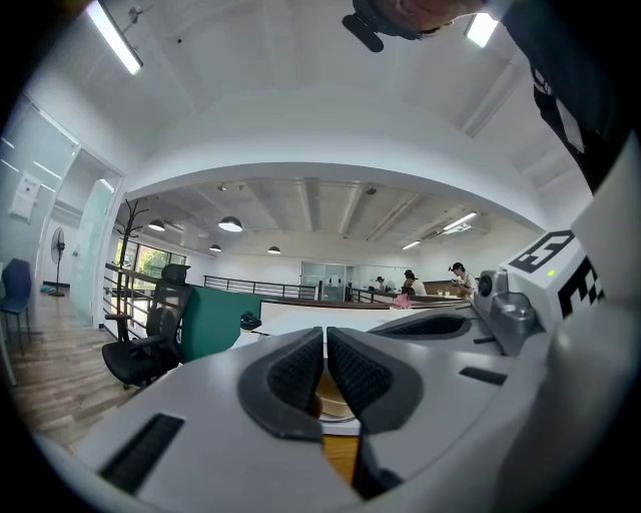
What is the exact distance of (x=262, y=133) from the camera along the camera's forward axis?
129.8 centimetres

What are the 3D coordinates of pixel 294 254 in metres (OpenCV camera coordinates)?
(-0.868, 0.028, 5.126)

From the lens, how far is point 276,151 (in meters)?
1.234

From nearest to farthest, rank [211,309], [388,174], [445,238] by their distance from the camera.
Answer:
[211,309], [388,174], [445,238]

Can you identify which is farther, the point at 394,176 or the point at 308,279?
the point at 308,279

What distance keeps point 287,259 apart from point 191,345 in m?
4.305

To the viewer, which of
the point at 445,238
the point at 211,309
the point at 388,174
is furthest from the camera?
the point at 445,238

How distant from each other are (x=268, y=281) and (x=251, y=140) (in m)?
4.323

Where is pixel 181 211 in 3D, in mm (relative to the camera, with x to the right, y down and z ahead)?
(-4421, -1353, 3744)

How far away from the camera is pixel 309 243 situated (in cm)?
523.5

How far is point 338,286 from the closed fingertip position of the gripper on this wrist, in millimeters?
5111

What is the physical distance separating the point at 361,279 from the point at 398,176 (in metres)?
4.169

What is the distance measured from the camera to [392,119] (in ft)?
4.408

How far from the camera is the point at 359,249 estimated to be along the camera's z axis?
5.176m

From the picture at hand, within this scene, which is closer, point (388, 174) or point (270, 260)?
point (388, 174)

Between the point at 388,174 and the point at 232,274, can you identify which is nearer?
the point at 388,174

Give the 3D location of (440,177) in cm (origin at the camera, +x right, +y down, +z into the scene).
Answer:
(122.5, -78.2, 121.2)

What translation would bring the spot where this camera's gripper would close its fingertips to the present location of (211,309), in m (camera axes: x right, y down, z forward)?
(-0.774, 0.336, 0.793)

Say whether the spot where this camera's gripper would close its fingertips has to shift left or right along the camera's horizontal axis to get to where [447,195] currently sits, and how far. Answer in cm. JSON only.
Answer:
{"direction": "right", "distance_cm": 143.9}

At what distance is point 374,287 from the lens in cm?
497.6

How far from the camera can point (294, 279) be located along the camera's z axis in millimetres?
4981

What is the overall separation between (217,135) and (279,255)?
406.5 cm

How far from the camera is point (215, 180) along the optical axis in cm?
140.6

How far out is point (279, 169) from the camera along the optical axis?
1.295 m

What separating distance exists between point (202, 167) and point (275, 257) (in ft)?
13.144

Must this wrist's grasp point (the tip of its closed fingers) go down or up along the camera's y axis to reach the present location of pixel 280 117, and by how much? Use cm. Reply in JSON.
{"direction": "up", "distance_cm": 160.4}

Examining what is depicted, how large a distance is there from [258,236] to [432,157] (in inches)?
207.54
